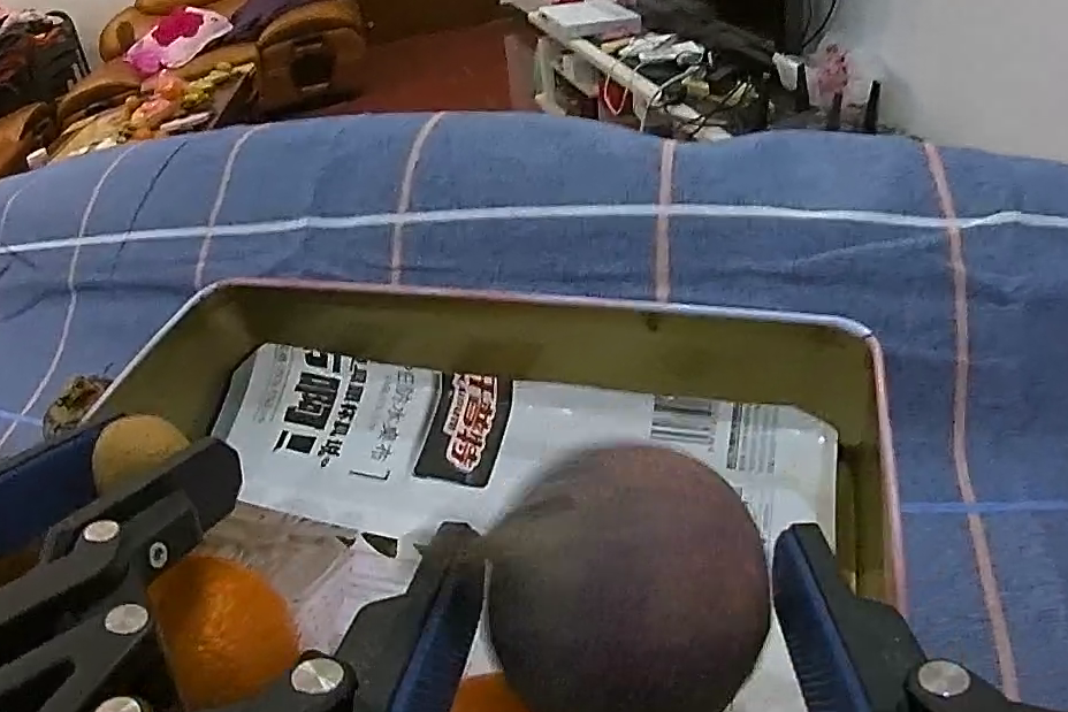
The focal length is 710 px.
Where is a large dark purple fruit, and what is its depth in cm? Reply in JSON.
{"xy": [631, 574], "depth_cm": 8.7}
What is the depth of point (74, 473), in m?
0.12
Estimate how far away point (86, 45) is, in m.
2.97
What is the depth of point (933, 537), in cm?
17.3
